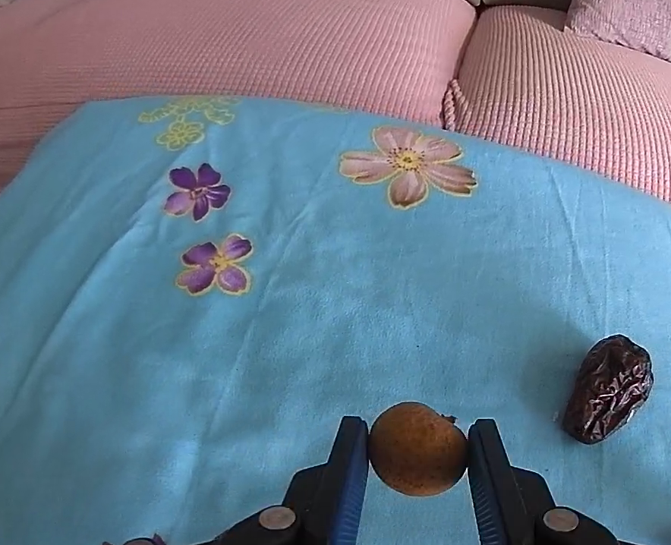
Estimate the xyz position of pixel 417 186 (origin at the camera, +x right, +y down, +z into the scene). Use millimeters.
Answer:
(51, -55, 289)

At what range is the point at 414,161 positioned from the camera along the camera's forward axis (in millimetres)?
304

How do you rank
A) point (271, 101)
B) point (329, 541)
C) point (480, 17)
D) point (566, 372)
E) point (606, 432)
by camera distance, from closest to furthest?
point (329, 541), point (606, 432), point (566, 372), point (271, 101), point (480, 17)

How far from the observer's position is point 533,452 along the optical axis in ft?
0.589

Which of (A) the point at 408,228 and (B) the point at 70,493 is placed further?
(A) the point at 408,228

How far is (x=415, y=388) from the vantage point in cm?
20.1

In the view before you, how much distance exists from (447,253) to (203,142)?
0.183 meters

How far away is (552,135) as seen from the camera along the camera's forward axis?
0.377 metres

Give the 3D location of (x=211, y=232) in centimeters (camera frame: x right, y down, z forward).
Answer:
(-7.1, -2.3, 25.8)

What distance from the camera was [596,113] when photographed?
1.279 feet

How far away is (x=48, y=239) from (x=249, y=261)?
13.4cm

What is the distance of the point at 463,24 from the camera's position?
0.647m

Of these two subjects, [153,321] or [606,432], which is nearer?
[606,432]

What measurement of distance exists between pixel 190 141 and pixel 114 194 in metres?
0.066

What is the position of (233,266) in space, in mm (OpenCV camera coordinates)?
(-54, -4, 243)

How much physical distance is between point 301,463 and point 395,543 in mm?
50

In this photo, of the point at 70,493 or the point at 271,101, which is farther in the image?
the point at 271,101

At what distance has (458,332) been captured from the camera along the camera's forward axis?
220 millimetres

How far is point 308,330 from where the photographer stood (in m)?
0.219

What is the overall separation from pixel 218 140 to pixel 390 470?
265 millimetres

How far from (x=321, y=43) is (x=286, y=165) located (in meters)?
0.234

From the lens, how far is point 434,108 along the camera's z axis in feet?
1.407

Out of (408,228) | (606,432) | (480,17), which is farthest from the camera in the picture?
(480,17)
